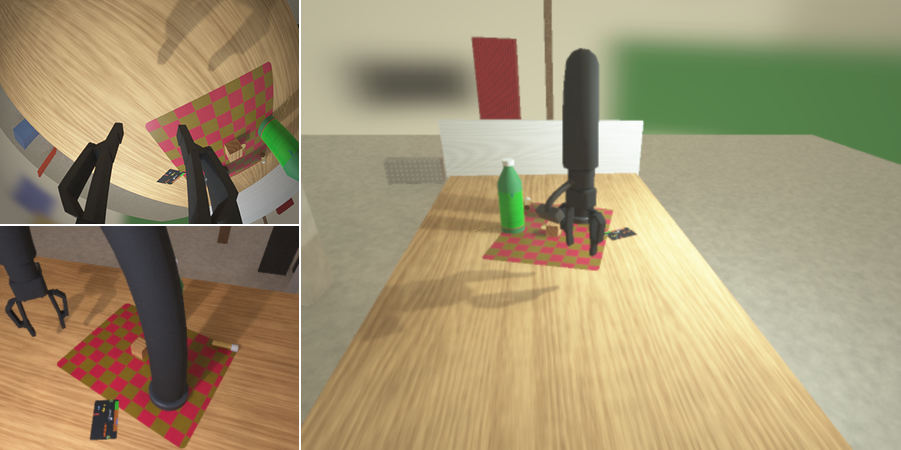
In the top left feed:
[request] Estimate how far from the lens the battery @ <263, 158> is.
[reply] 25.0 cm
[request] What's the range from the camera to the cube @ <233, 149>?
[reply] 21.1 cm
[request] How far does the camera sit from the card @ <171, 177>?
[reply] 31.0 cm
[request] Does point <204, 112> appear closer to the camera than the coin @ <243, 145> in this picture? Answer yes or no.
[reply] yes
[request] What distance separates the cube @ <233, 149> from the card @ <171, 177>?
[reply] 19.1 cm
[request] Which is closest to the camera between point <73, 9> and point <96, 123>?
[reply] point <73, 9>
